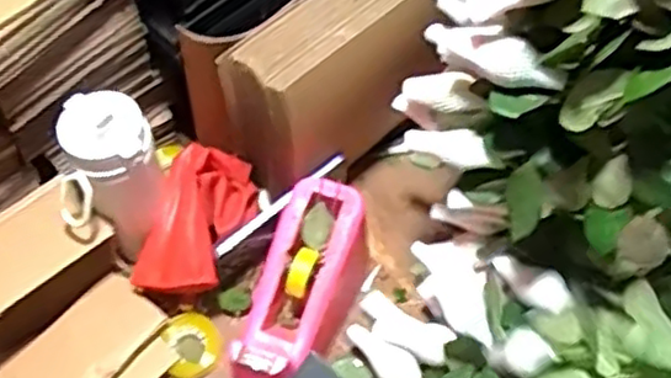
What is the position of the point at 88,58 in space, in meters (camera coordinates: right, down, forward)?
(-0.211, -0.111, 0.677)

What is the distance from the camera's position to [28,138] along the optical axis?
687mm

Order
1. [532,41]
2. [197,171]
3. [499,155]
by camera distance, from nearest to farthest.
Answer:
[532,41], [499,155], [197,171]

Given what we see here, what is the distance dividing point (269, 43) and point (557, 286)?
0.305 m

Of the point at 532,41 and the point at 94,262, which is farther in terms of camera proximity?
the point at 94,262

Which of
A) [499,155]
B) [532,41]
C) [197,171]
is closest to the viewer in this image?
[532,41]

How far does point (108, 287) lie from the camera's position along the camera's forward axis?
0.740 m

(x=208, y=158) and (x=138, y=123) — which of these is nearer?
(x=138, y=123)

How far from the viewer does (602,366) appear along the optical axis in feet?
1.595

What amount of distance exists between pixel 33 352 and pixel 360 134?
37.3 cm

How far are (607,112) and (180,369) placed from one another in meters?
0.429

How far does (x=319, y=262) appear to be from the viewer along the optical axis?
679 millimetres

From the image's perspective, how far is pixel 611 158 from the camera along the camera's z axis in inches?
22.10

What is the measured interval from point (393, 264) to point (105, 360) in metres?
0.288

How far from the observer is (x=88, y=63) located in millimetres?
680

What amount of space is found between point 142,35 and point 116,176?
13.4 centimetres

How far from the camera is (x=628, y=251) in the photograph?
54.2 centimetres

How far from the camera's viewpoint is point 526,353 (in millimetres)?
563

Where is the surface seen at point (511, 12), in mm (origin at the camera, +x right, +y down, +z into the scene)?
(119, -119, 547)

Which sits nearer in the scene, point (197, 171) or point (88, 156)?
point (88, 156)

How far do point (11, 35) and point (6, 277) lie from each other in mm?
208

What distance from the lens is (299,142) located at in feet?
2.364

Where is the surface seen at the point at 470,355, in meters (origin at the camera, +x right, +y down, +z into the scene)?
(0.112, 0.137, 0.652)
